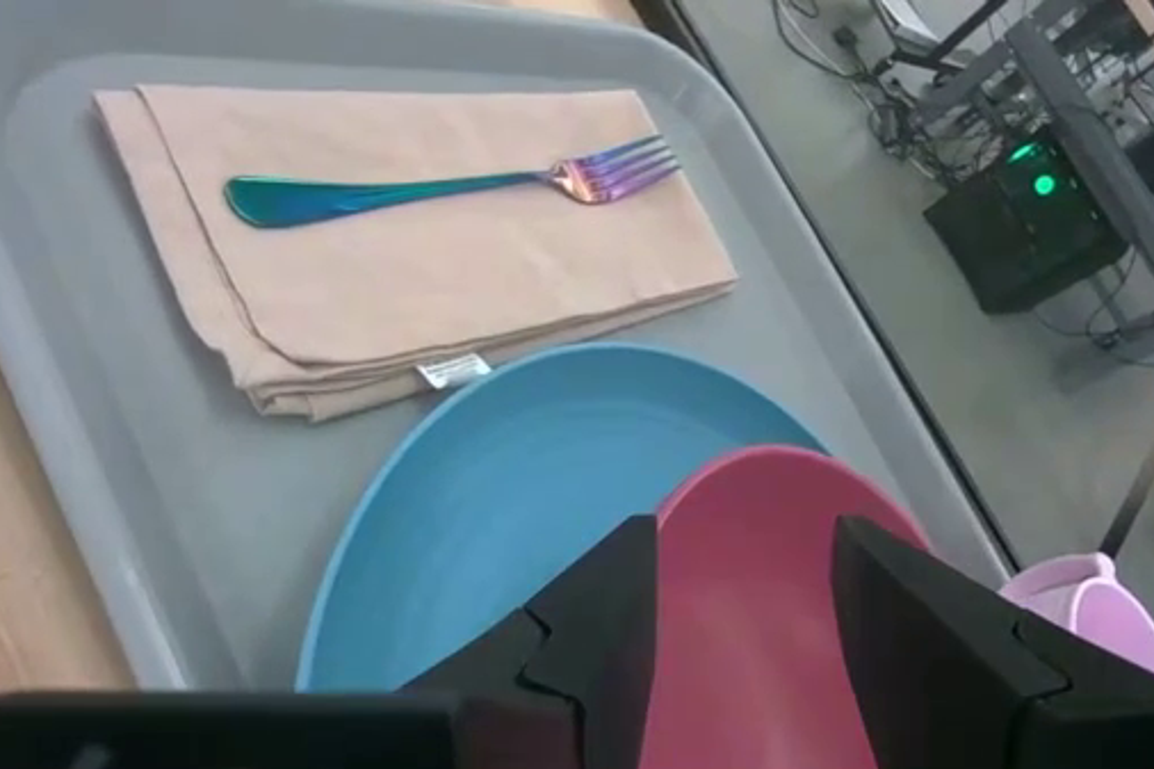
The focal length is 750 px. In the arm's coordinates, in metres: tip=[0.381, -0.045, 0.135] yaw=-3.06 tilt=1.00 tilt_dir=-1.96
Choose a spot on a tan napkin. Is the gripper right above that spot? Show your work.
Tan napkin: pixel (434, 217)
Where the gripper would land: (417, 673)
Offset right in the picture: about -0.021 m (measured parallel to the ground, though from here the point appears right of the landing spot)
Offset up in the picture: about 0.163 m
Picture right, in the arm's axes = (cos(yaw), sin(yaw)) = (cos(-3.06), sin(-3.06)) = (-0.997, -0.082)
Picture up, in the arm's axes = (-sin(yaw), cos(yaw)) = (0.082, -0.997)
Move = offset right * picture right + offset up * picture up = -0.021 * (-0.997, -0.082) + 0.163 * (0.082, -0.997) = (0.034, -0.161) m
Goal = tip + move = (0.381, -0.045) + (0.034, -0.161) = (0.415, -0.206) m
Distance to move = sqrt(0.034^2 + (-0.161)^2) = 0.165 m
Lined up (within 0.02 m)? 0.165 >= 0.02, so no
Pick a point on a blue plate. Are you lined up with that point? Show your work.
Blue plate: pixel (516, 537)
Where the gripper would land: (417, 673)
Offset right in the picture: about 0.025 m
Offset up in the picture: about 0.045 m
Picture right, in the arm's axes = (cos(yaw), sin(yaw)) = (cos(-3.06), sin(-3.06)) = (-0.997, -0.082)
Picture up, in the arm's axes = (-sin(yaw), cos(yaw)) = (0.082, -0.997)
Move = offset right * picture right + offset up * picture up = 0.025 * (-0.997, -0.082) + 0.045 * (0.082, -0.997) = (-0.021, -0.047) m
Goal = tip + move = (0.381, -0.045) + (-0.021, -0.047) = (0.360, -0.092) m
Distance to move = sqrt((-0.021)^2 + (-0.047)^2) = 0.051 m
Lined up (within 0.02 m)? 0.051 >= 0.02, so no
